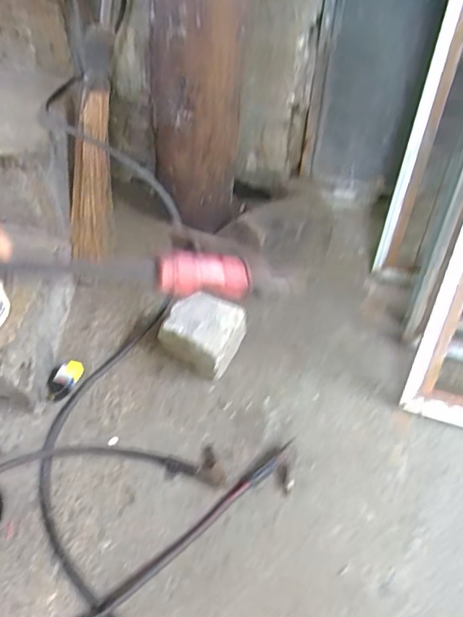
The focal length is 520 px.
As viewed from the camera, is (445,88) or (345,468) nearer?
(345,468)

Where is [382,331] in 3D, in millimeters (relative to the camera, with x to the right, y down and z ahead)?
(336, 54, 1175)

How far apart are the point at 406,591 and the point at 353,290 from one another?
65.7 centimetres

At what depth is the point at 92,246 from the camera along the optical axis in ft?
3.93

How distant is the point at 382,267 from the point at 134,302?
596 millimetres

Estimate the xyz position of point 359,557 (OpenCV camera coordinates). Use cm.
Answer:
(20.7, 40.5, 83.3)

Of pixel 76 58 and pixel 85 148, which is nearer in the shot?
pixel 85 148

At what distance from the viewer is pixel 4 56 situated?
1.19 meters

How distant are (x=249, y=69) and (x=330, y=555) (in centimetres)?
101.4

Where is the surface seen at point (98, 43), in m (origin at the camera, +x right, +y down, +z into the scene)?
(-0.275, -0.541, 1.082)

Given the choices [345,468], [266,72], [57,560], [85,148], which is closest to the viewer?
[57,560]

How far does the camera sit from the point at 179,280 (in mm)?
336

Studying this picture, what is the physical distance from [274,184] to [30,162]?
25.26 inches

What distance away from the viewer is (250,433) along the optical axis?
99.0cm

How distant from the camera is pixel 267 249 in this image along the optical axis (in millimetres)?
1252

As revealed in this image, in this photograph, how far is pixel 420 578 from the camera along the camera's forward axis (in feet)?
2.66

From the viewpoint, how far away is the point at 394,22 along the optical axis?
1.14m

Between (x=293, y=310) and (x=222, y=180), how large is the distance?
359 millimetres

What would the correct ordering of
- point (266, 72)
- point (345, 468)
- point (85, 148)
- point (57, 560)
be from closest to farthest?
point (57, 560) → point (345, 468) → point (85, 148) → point (266, 72)

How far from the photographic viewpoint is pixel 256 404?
1.03m

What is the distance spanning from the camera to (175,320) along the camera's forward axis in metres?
1.05

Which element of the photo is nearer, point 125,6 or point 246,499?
point 246,499

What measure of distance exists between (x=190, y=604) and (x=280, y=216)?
812mm
